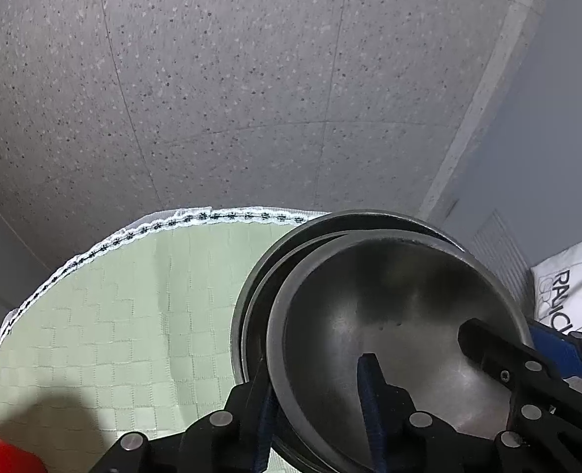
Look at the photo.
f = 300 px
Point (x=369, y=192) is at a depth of 1106 millimetres.
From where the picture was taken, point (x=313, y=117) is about 789 millimetres away.
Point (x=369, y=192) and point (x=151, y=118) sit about 779 millimetres from each other.
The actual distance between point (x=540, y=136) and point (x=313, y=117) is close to 711 millimetres.
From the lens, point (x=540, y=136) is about 688 millimetres away.
